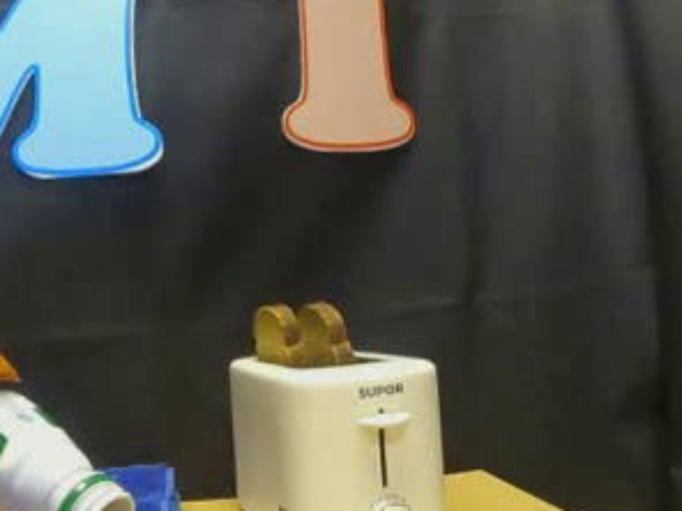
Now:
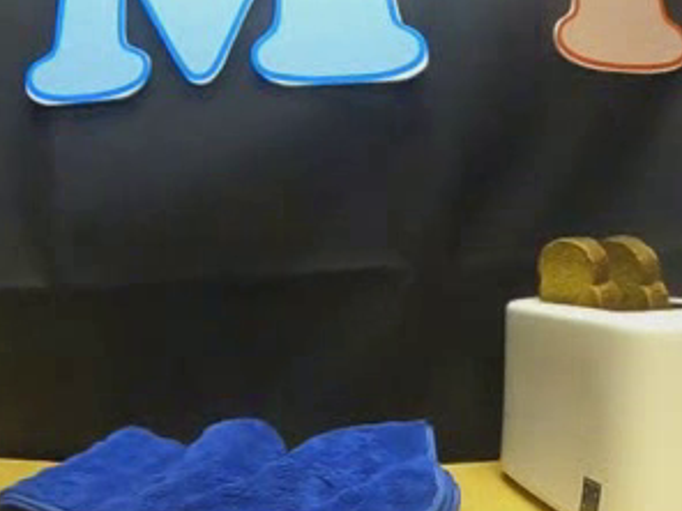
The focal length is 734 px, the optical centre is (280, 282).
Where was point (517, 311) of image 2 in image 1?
[236, 369]
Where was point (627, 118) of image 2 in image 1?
[356, 190]
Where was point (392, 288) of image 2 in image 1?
[135, 351]
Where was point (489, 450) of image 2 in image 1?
[228, 487]
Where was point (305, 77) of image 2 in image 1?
[57, 170]
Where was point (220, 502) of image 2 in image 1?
out of view
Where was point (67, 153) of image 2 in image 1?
out of view
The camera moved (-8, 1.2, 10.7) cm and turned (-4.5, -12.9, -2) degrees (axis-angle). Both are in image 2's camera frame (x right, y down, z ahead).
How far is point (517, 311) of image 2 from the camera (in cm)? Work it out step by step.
Same point in image 1: (236, 369)
Lens distortion: too large to triangulate
Depth ≈ 55.4 cm
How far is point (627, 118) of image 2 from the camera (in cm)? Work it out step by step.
Same point in image 1: (356, 190)
Lens distortion: too large to triangulate
Depth ≈ 63.0 cm
